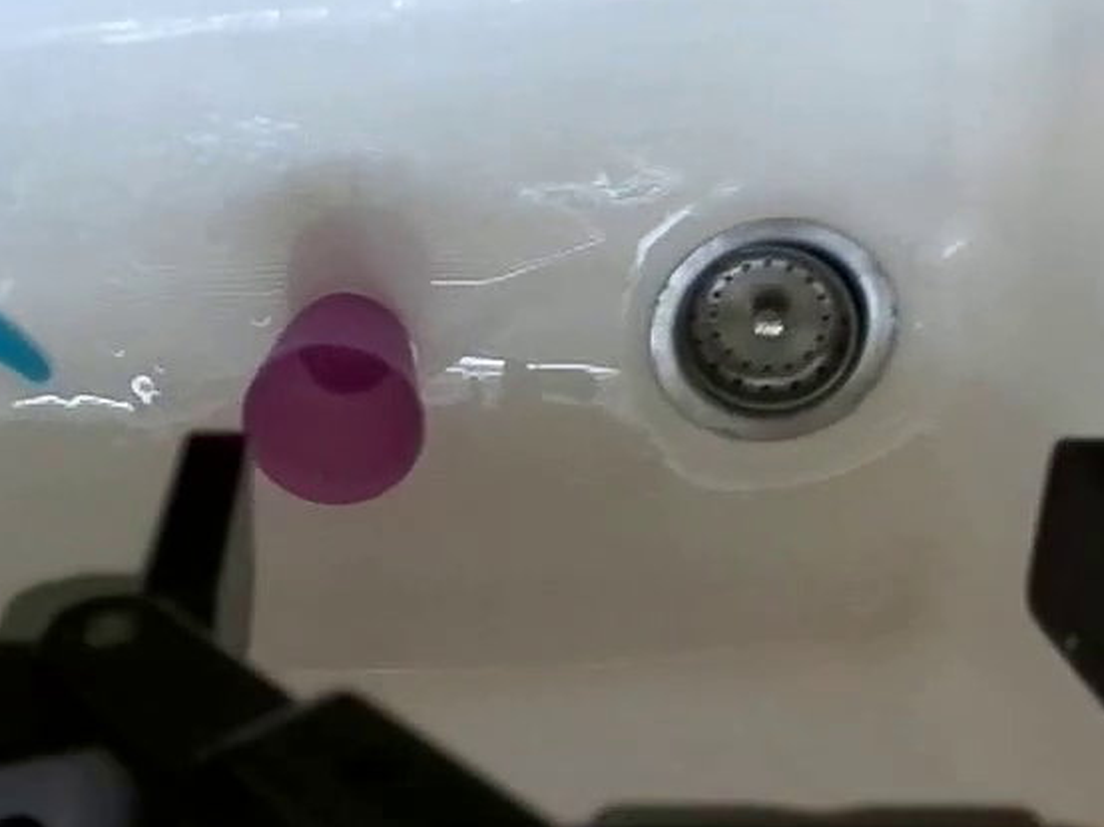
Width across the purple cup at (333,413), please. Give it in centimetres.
7.9

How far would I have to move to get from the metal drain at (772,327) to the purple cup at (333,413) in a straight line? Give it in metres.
0.209

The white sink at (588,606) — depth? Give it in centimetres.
74.2

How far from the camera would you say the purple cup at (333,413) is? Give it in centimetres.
65.5

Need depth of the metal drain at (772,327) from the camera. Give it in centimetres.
68.2

